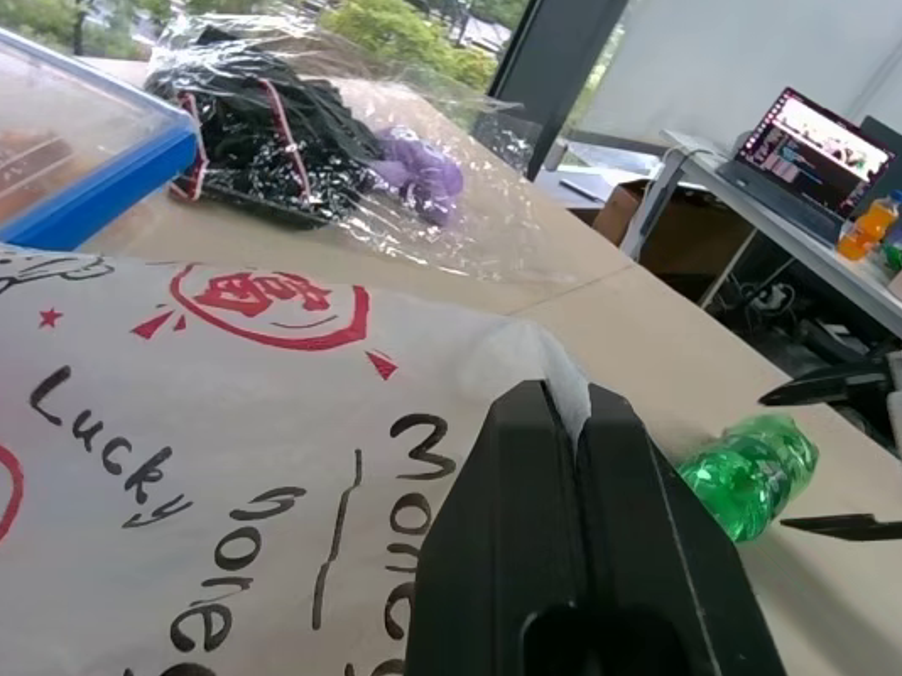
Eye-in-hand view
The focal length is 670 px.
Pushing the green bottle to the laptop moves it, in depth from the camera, farther
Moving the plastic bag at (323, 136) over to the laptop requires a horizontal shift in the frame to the right.
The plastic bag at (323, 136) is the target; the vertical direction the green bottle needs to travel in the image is up.
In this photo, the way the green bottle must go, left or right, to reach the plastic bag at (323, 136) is left.
